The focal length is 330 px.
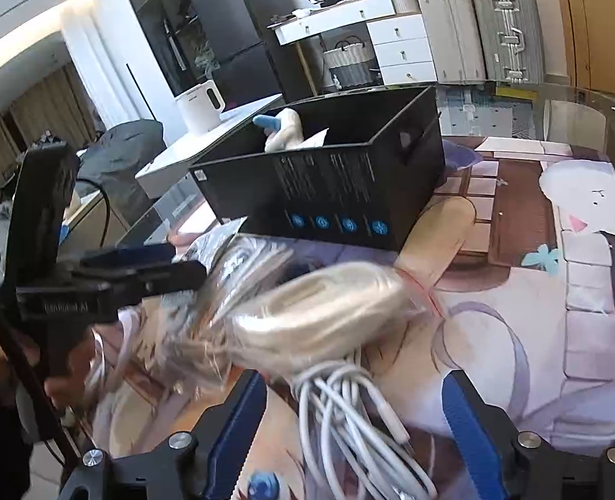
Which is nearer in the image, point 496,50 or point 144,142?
point 496,50

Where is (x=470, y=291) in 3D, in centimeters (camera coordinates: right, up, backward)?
(8.6, -2.0, -15.6)

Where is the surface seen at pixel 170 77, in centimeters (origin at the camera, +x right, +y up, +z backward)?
(-137.6, 170.5, -265.0)

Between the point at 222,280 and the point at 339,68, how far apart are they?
7.272 feet

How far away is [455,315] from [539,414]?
0.218 ft

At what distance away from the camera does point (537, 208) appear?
0.603 ft

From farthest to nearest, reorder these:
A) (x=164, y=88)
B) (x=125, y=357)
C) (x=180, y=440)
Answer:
(x=164, y=88) → (x=125, y=357) → (x=180, y=440)

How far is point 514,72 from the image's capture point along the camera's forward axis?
1.321 m

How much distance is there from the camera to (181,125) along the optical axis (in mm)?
3052

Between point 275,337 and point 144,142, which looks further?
point 144,142

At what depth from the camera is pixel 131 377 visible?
0.205 m

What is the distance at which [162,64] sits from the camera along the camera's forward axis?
8.426 feet

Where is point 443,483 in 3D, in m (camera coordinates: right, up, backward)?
(0.050, -0.088, -0.092)

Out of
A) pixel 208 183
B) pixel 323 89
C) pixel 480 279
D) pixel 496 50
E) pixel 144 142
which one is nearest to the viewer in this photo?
pixel 480 279

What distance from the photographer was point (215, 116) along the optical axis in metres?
1.365

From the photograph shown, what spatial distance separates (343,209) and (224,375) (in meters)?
0.122

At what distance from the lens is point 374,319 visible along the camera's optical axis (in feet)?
0.449

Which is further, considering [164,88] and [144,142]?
[164,88]

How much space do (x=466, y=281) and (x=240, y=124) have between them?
1228 mm

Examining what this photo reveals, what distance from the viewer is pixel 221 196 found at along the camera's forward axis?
267 mm

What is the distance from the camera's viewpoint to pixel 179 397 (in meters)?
0.174

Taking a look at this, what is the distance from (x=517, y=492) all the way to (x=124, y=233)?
92.2cm

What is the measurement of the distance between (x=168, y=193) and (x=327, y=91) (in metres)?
2.203
